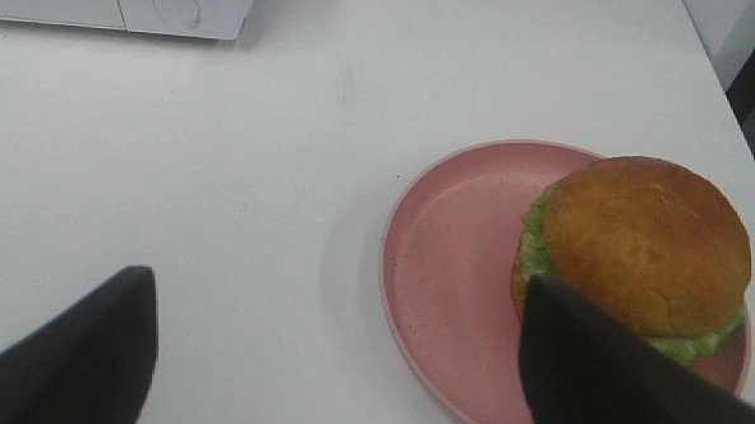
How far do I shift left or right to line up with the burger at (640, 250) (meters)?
0.140 m right or so.
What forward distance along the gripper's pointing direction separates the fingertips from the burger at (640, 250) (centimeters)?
The burger at (640, 250) is 15.9 cm ahead.
